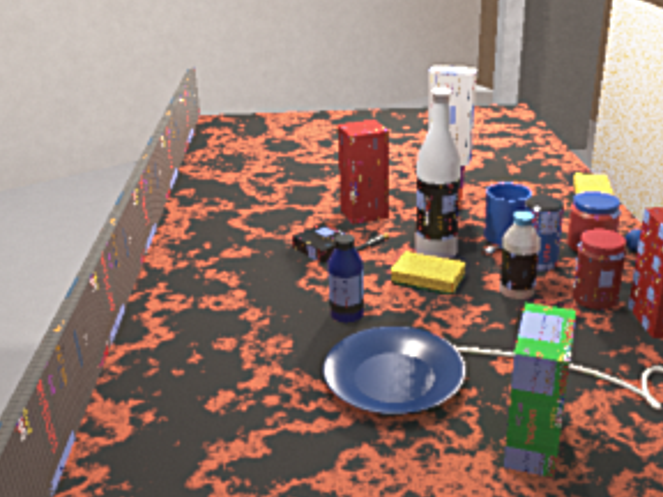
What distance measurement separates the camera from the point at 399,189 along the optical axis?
5.208 ft

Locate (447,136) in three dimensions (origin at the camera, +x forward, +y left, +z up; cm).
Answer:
(121.0, -19.7, 18.9)

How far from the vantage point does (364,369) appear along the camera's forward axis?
40.24 inches

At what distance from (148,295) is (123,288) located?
5.2cm

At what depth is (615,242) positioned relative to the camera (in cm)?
109.1

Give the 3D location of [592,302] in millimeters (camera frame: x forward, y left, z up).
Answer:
(1123, -414, -86)

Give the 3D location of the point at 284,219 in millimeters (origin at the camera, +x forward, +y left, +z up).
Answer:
(1472, 92, 58)

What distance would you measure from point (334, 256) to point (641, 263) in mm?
469

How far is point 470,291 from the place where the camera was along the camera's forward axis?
1.201 m

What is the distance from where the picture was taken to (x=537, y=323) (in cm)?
82.0

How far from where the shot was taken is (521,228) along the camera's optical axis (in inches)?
44.54

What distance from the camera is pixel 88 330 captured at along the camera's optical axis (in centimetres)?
100.7

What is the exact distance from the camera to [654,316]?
1.047 m

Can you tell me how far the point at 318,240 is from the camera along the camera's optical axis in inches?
52.16
